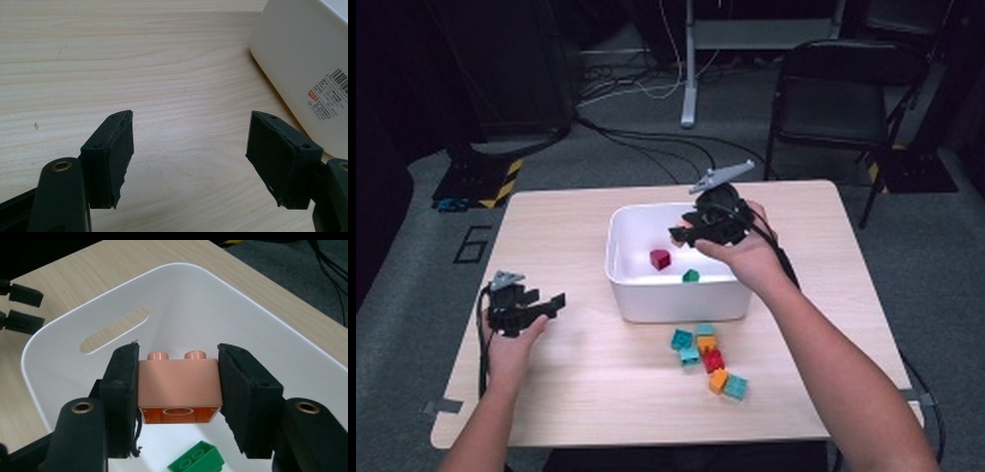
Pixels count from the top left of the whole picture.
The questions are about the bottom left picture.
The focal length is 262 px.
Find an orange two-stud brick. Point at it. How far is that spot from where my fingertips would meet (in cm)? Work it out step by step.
Where the fingertips would meet: at (176, 362), depth ≈ 11.2 cm
Orange two-stud brick: at (177, 389), depth ≈ 9.8 cm
Forward = object depth − fingertip depth = 9.8 − 11.2 = -1.4 cm
Right of the fingertips ≈ -0.1 cm
Down from the fingertips ≈ 1.0 cm
Straight-line distance = √(forward² + right² + down²) = √((-1.4)² + (-0.1)² + 1.0²) = 1.7 cm
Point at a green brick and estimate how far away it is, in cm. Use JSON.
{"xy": [197, 461], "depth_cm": 25.4}
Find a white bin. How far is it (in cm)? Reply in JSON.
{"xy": [40, 377], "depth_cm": 20.8}
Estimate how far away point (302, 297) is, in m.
1.325
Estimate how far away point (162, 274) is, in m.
0.252
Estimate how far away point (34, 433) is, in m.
0.309
